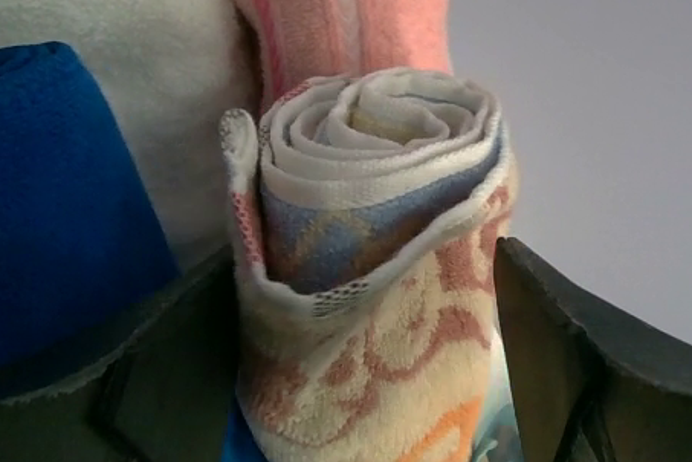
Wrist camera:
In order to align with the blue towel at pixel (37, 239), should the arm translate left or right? left
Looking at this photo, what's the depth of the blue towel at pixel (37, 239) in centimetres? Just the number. 12
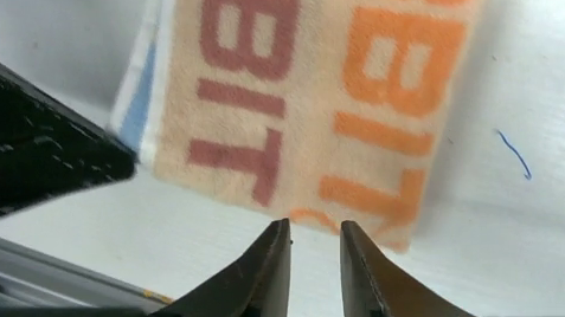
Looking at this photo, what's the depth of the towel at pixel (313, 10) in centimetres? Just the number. 17
